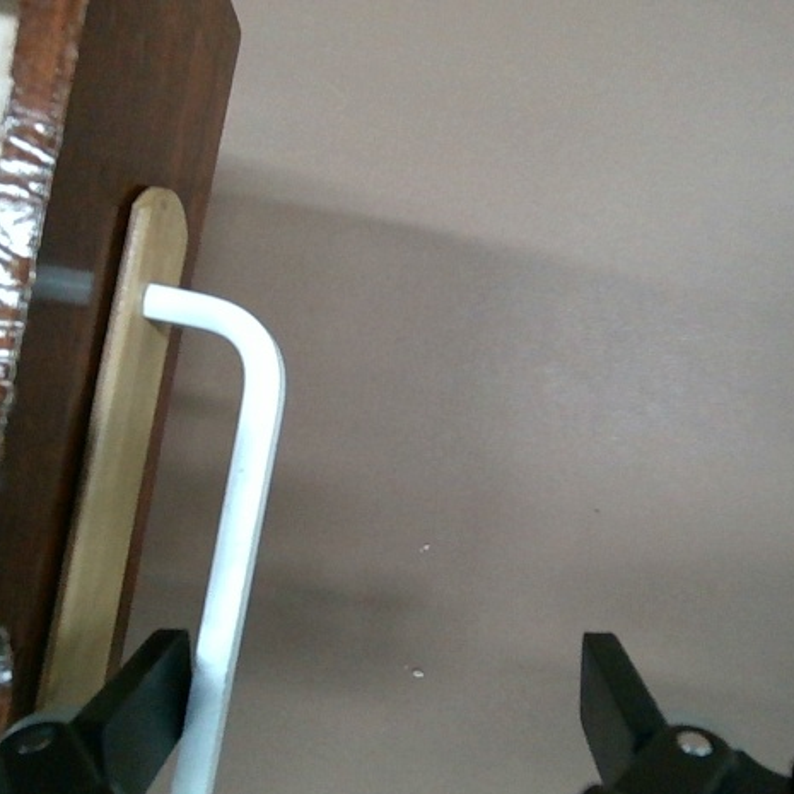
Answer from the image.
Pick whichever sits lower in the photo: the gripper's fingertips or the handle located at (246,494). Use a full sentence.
The gripper's fingertips are lower in the photo.
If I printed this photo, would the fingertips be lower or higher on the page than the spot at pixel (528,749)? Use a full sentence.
The fingertips are higher in the photo.
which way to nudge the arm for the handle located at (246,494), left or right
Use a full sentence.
For alignment with the handle located at (246,494), the direction of travel is left.
